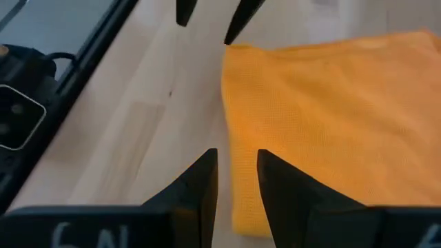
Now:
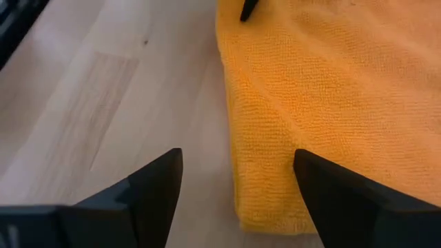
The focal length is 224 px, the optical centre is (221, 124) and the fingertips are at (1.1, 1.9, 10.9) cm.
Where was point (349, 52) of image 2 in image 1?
[320, 101]
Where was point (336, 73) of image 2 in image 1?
[309, 118]
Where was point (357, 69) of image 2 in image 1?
[326, 115]
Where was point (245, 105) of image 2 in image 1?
[241, 141]
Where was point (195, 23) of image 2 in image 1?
[207, 79]
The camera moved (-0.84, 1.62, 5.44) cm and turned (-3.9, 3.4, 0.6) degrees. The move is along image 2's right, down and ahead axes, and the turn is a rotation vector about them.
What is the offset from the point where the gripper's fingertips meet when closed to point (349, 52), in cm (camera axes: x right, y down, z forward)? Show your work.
In image 1: (320, 101)
Lens distortion: small
Without the rotation = (320, 101) rotated by (3.9, -3.4, -0.6) degrees = (305, 85)
Shift in x = 305 - 349 = -44 px
Pixels from centre = 305 - 221 = 84 px
Depth = (focal length * move right - pixels from centre * move ahead) / shift = (224 * (-0.84) - 84 * 5.44) / (-44) = (-188.16 - 456.96) / (-44) = -645.12 / (-44) = 14.7 cm
Right of the camera = (x - centre x) * depth / focal length = (349 - 221) * 14.7 / 224 = 8.4 cm
Down from the camera = (y - centre y) * depth / focal length = (52 - 124) * 14.7 / 224 = -4.7 cm
From the fingertips = (right, down, depth) - fingertips = (8.4, -4.7, 14.7) - (1.1, 1.9, 10.9) = (7.3, -6.6, 3.8) cm
If I closed now, would that point be between the fingertips? no
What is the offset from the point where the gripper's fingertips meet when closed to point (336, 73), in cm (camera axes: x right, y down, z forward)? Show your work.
In image 1: (309, 118)
Lens distortion: small
Without the rotation = (309, 118) rotated by (3.9, -3.4, -0.6) degrees = (294, 102)
Shift in x = 294 - 336 = -42 px
Pixels from centre = 294 - 221 = 73 px
Depth = (focal length * move right - pixels from centre * move ahead) / shift = (224 * (-0.84) - 73 * 5.44) / (-42) = (-188.16 - 397.12) / (-42) = -585.28 / (-42) = 13.9 cm
Right of the camera = (x - centre x) * depth / focal length = (336 - 221) * 13.9 / 224 = 7.1 cm
Down from the camera = (y - centre y) * depth / focal length = (73 - 124) * 13.9 / 224 = -3.2 cm
From the fingertips = (right, down, depth) - fingertips = (7.1, -3.2, 13.9) - (1.1, 1.9, 10.9) = (6.0, -5.1, 3.0) cm
If I closed now, would that point be between the fingertips? no
